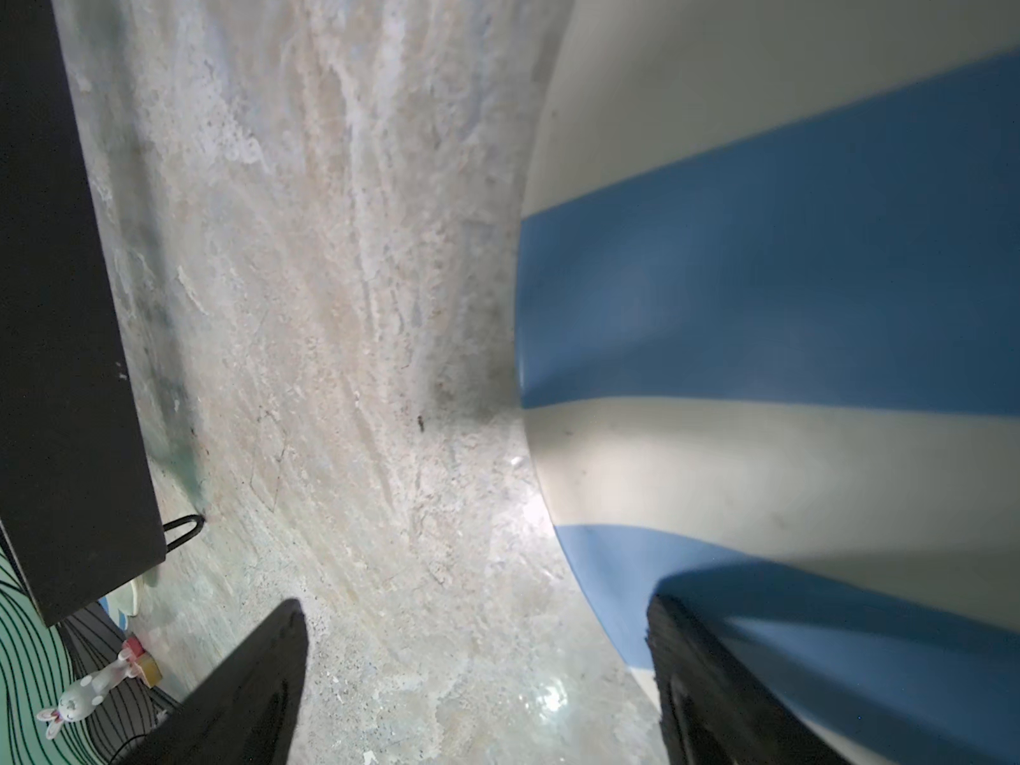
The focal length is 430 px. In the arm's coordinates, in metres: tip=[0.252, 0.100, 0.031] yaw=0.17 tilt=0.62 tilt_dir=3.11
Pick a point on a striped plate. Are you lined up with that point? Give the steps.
Striped plate: at (806, 298)
Spot straight below the gripper: (528, 547)
Gap right in the picture: about 0.045 m
Gap up in the picture: about 0.068 m
Picture right, in the arm's axes = (cos(yaw), sin(yaw)) = (cos(0.17), sin(0.17)) = (0.986, 0.169)
Picture up, in the arm's axes = (-sin(yaw), cos(yaw)) = (-0.169, 0.986)
Move = gap right * picture right + gap up * picture up = 0.045 * (0.986, 0.169) + 0.068 * (-0.169, 0.986) = (0.033, 0.075) m
New position = tip + move = (0.252, 0.100) + (0.033, 0.075) = (0.285, 0.175) m
Length of the move = sqrt(0.033^2 + 0.075^2) = 0.082 m
Lined up (within 0.02 m)? 0.082 >= 0.02, so no
